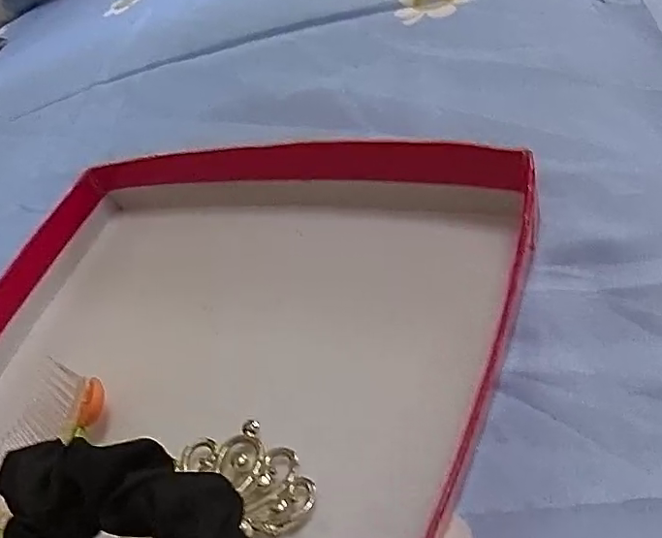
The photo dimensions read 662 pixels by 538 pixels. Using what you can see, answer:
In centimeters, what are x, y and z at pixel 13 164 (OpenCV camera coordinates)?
(-21.9, -8.5, 38.2)

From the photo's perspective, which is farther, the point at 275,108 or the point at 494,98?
the point at 275,108

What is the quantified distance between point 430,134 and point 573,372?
0.121 metres

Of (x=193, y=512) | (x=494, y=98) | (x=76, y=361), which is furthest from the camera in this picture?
(x=494, y=98)

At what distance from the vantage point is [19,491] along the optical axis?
0.419ft

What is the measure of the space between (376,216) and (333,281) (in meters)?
0.032

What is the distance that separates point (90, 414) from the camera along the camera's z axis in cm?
18.4

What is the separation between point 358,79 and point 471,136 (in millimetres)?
78

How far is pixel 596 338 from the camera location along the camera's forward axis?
16.1 centimetres

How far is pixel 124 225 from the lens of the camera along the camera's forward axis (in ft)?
0.904

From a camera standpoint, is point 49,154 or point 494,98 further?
point 49,154

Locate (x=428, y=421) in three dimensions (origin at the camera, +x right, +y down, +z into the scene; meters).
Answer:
(0.027, 0.040, 0.159)

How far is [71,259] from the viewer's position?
0.269m

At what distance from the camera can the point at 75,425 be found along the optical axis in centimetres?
18.4

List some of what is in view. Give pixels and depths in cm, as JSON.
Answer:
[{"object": "black scrunchie", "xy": [146, 522], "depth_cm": 11.9}]

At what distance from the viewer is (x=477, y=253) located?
194 millimetres

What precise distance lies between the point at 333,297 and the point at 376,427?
0.171 feet

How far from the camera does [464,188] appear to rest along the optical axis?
20.3cm
